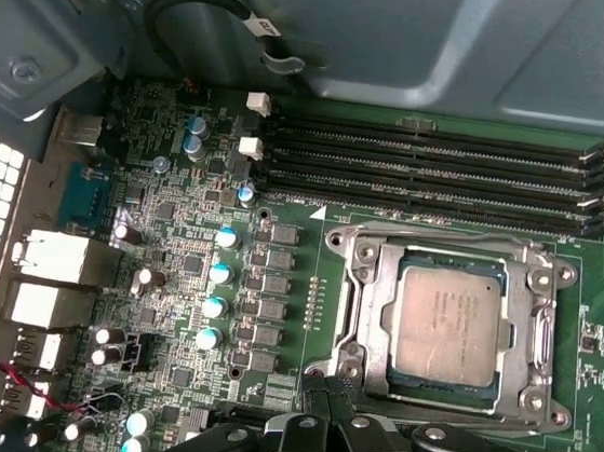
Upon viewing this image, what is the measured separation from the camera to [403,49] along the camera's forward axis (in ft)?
0.521

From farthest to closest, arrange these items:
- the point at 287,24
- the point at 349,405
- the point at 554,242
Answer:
the point at 554,242
the point at 287,24
the point at 349,405

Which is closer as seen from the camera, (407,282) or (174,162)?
(407,282)

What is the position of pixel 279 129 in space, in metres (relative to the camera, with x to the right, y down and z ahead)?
(-0.010, -0.042, 0.188)

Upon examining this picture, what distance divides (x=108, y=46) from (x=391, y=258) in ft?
0.427

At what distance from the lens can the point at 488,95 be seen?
0.563 ft

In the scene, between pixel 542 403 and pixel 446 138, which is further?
pixel 446 138

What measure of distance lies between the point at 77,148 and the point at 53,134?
1.0cm

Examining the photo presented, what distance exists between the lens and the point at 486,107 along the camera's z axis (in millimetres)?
180

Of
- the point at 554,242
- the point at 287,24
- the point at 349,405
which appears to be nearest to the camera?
the point at 349,405

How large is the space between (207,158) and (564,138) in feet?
0.512

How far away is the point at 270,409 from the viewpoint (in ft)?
0.551

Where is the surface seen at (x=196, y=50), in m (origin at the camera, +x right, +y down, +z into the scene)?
(-0.043, -0.071, 0.173)

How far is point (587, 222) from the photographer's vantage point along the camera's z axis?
0.563ft

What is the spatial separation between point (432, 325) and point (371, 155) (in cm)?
7.4

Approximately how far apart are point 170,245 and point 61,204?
47mm

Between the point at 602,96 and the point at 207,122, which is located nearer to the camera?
the point at 602,96

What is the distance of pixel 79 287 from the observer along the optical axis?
0.167 metres

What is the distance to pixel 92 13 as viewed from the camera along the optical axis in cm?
13.5

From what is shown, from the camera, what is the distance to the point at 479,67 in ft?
0.512

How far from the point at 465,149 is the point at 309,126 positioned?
68mm

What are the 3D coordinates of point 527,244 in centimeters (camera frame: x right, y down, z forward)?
(9.2, 0.8, 17.4)

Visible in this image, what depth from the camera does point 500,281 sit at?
169 mm
